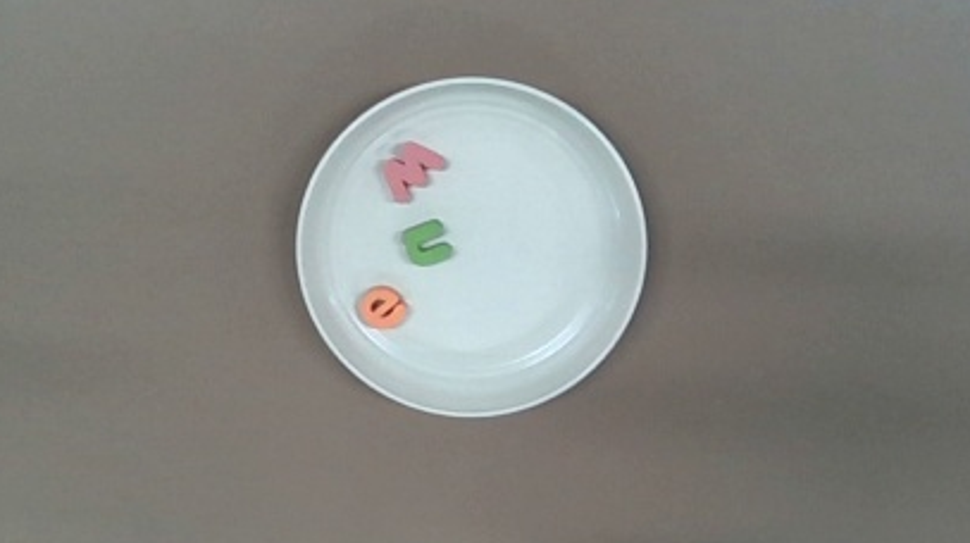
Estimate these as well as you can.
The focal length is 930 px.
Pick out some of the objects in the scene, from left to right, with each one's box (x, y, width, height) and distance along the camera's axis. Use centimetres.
- white plate: [298, 79, 348, 338], 54.3 cm
- orange letter: [357, 286, 51, 43], 55.2 cm

